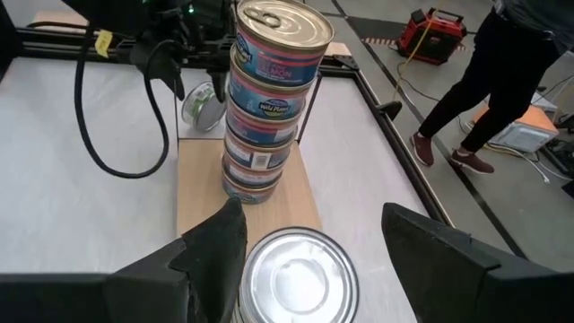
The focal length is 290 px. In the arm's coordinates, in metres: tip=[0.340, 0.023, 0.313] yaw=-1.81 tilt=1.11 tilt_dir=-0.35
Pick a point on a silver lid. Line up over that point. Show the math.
Silver lid: pixel (285, 21)
Spot straight below the gripper: (266, 307)
Gap right in the picture ≈ -0.013 m (measured parallel to the ground, though from here the point appears right of the landing spot)
Gap up in the picture ≈ 0.205 m
Picture right, in the arm's axes = (cos(yaw), sin(yaw)) = (cos(-1.81), sin(-1.81)) = (-0.237, -0.972)
Picture up, in the arm's axes = (-sin(yaw), cos(yaw)) = (0.972, -0.237)
Move = gap right × picture right + gap up × picture up = -0.013 × (-0.237, -0.972) + 0.205 × (0.972, -0.237) = (0.202, -0.036) m
Goal = tip + move = (0.340, 0.023) + (0.202, -0.036) = (0.542, -0.013) m
Distance to move = √(0.202² + (-0.036)²) = 0.205 m
Lined up before the move (within 0.02 m)? 0.205 ≥ 0.02, so no
